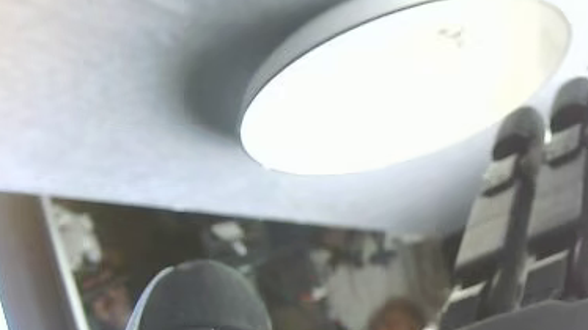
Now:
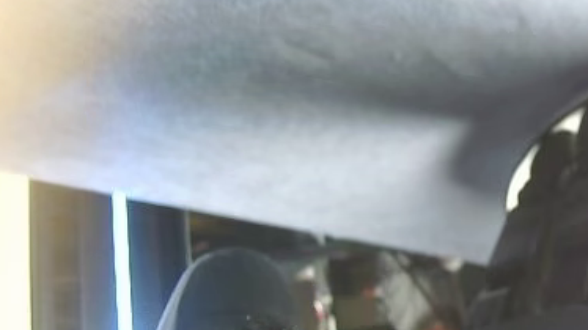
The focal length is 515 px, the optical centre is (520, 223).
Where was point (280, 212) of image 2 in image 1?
[95, 184]
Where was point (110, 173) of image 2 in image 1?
out of view
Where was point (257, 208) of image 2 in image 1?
[67, 181]
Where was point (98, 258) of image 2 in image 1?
out of view
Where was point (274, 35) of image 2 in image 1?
out of view
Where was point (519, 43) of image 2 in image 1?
out of view
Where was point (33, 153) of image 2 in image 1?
out of view
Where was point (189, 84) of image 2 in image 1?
out of view
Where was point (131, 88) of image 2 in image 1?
out of view
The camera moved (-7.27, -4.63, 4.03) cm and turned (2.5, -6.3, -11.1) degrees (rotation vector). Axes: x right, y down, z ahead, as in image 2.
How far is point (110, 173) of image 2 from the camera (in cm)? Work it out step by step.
In image 1: out of view, so can't triangulate
Depth ≈ 19.0 cm
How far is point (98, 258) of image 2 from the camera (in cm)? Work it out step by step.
In image 1: out of view, so can't triangulate
Depth ≈ 44.5 cm
